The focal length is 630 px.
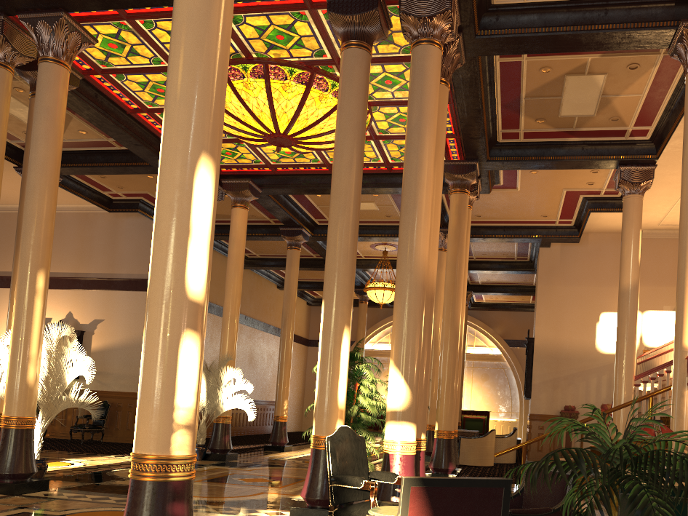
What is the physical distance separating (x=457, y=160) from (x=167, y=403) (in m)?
9.31

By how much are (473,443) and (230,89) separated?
9205 millimetres

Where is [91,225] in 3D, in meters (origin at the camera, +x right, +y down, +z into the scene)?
(-6.81, -0.77, 18.26)

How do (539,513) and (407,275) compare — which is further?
(407,275)

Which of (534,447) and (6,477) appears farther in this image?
(534,447)

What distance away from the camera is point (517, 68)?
31.2 feet

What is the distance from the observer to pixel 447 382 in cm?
1122

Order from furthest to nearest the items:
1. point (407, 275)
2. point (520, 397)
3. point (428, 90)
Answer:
point (520, 397), point (428, 90), point (407, 275)

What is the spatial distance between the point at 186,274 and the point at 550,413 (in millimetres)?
14459

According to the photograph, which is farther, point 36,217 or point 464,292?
point 464,292

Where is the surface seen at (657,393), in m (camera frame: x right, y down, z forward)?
(4.57, 1.91, 8.63)

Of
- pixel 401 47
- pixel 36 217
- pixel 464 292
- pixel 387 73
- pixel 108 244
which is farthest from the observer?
pixel 108 244

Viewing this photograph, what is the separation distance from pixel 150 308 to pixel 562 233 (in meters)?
14.2

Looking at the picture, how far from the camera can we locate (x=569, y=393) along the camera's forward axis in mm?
16122

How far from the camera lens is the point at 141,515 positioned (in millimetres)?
3469

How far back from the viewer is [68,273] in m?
18.1

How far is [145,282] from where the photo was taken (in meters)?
17.4

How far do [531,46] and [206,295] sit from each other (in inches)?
244

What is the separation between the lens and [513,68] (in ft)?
31.2

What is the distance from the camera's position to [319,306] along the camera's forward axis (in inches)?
1196

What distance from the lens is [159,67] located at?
1047 cm

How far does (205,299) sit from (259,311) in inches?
821

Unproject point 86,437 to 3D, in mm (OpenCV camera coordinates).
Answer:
(-6731, 4741, 16811)
